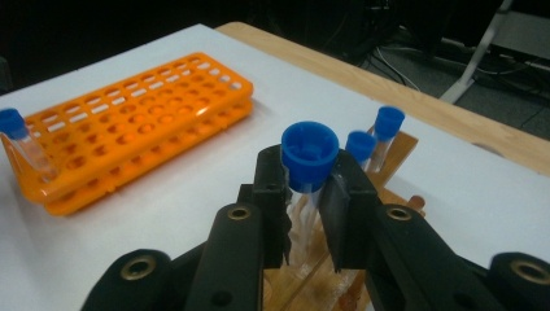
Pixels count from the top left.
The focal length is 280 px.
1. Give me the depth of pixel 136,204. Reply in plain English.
Looks like 28.0 cm.
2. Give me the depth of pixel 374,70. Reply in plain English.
Looks like 168.6 cm.
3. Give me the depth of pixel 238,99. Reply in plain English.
Looks like 33.0 cm.
